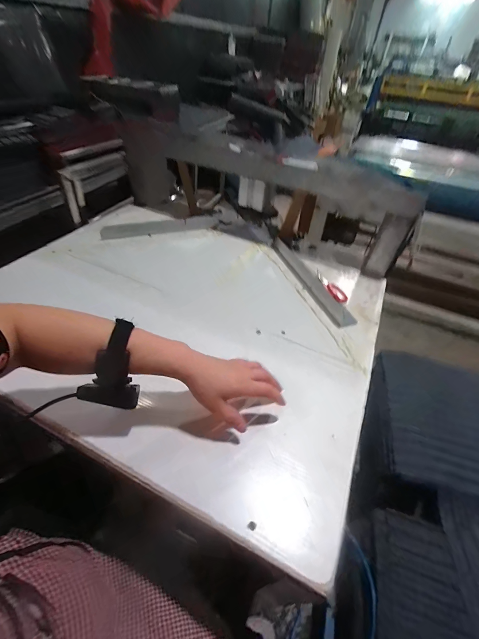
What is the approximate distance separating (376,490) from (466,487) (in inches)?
9.65

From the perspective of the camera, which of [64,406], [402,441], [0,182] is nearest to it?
[64,406]

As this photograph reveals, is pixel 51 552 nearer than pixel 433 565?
Yes

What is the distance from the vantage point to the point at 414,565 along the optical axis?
2.188ft

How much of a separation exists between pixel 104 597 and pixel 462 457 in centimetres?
98.3

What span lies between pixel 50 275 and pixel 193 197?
617 mm

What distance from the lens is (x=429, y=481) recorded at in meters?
0.796

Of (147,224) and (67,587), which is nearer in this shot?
(67,587)

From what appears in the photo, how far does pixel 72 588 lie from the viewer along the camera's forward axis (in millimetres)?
386

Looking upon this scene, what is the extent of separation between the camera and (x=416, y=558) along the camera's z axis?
67.4cm

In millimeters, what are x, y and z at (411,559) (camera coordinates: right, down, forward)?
(400, 560, 674)

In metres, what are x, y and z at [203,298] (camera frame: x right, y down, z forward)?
(-0.094, -0.055, 0.762)

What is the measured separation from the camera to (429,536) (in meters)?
0.713

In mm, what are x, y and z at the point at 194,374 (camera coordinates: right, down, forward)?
(-56, 69, 361)

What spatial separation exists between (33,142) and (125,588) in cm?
125.0

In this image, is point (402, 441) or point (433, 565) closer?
point (433, 565)

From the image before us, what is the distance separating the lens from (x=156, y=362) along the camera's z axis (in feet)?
1.160

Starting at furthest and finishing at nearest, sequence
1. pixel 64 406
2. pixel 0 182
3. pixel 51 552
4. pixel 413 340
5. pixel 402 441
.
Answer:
pixel 413 340 > pixel 0 182 > pixel 402 441 > pixel 64 406 > pixel 51 552

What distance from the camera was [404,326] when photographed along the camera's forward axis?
1.564m

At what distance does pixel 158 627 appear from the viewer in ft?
1.381

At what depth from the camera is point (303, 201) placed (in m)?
0.775

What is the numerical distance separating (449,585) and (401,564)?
0.302 feet

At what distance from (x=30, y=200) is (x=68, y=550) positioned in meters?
1.116
